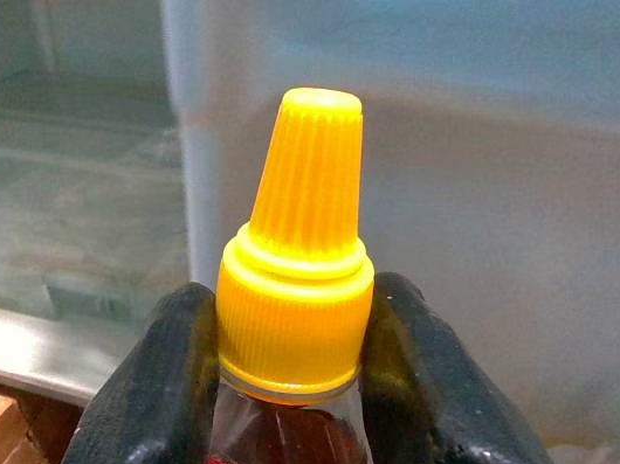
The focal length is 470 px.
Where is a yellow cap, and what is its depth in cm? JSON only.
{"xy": [297, 271], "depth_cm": 7.1}
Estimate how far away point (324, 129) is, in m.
0.065
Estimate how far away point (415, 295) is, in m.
0.082
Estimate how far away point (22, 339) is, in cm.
55.3
